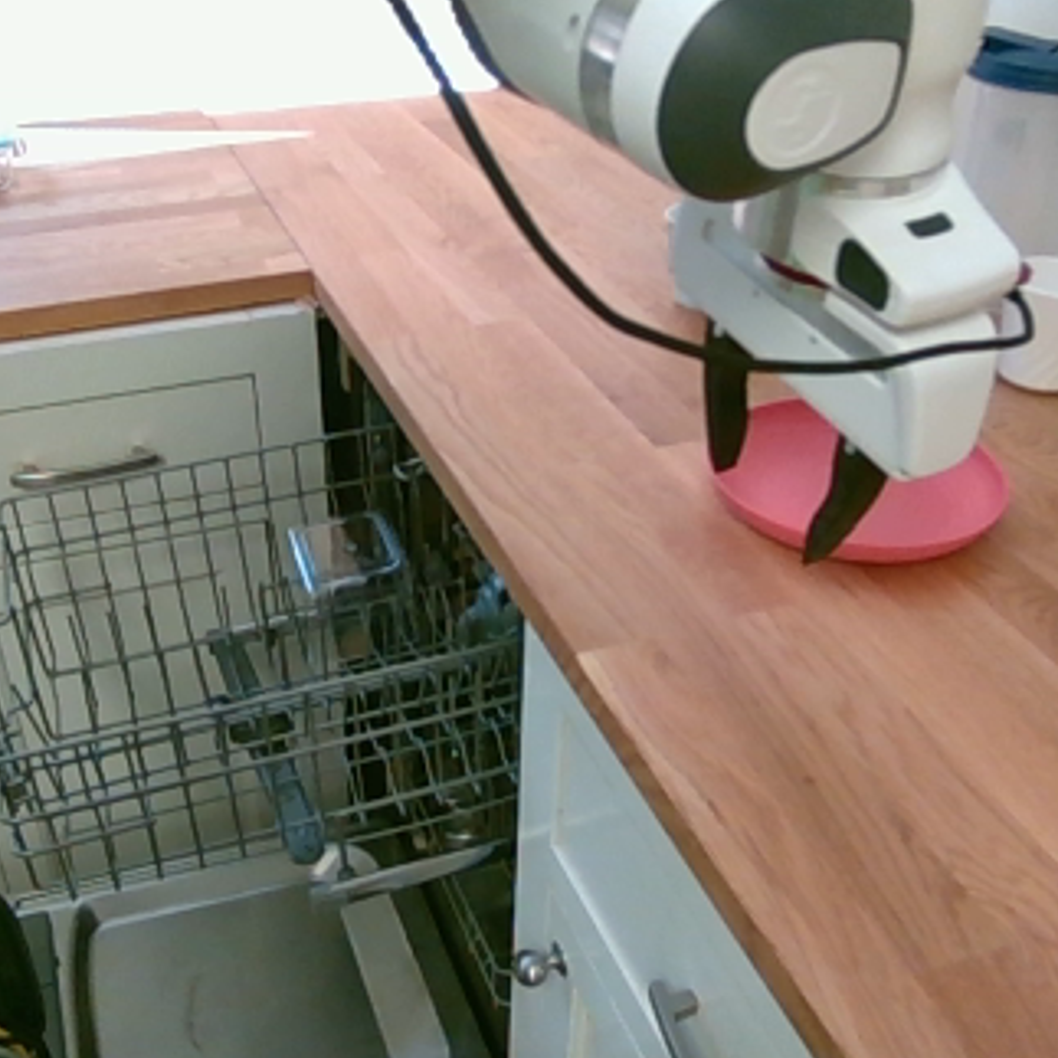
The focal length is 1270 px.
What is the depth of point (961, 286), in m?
0.517
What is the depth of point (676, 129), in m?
0.451
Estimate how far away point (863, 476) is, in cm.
61.7
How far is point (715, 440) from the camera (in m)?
0.716
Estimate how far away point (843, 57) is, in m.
0.448
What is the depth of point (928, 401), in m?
0.536
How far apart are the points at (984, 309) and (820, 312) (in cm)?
7.5
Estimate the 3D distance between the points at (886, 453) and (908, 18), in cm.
19.0
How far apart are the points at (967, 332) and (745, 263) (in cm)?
13.1
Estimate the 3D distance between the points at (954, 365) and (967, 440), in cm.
4.5
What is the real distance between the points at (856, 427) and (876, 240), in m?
0.096
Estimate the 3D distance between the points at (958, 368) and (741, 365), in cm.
15.8
